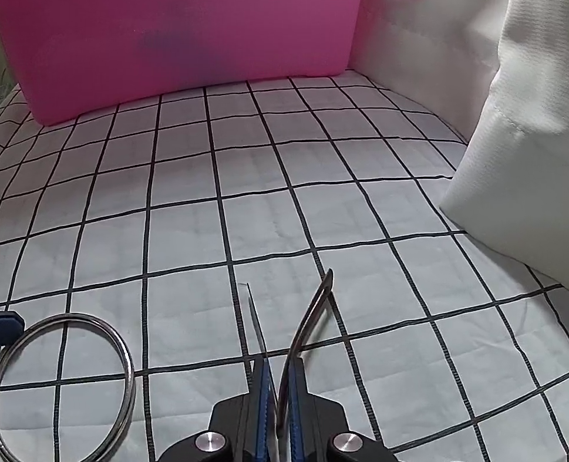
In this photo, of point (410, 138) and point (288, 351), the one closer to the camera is point (288, 351).
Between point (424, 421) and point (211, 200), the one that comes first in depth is point (424, 421).
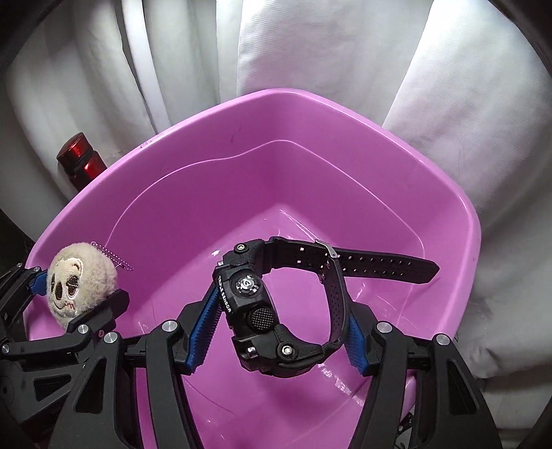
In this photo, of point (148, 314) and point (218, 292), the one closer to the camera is point (218, 292).
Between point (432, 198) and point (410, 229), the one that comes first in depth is point (432, 198).
